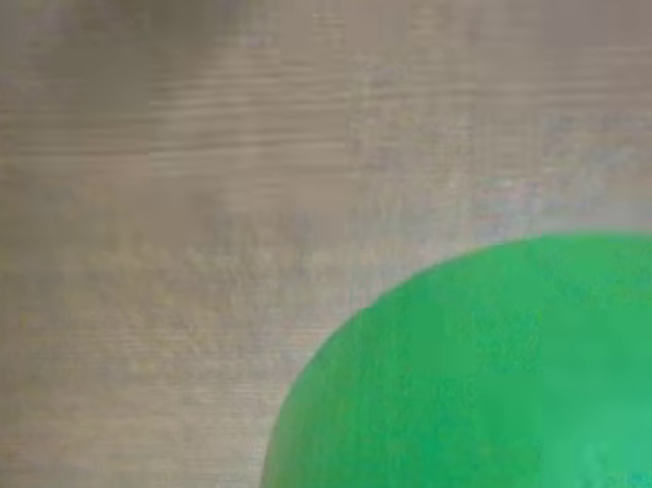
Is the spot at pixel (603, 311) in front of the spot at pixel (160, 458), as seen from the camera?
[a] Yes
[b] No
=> [a] Yes
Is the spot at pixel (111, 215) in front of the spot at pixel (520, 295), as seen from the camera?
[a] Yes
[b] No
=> [b] No
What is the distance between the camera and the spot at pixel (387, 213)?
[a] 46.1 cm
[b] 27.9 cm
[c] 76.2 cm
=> [b] 27.9 cm
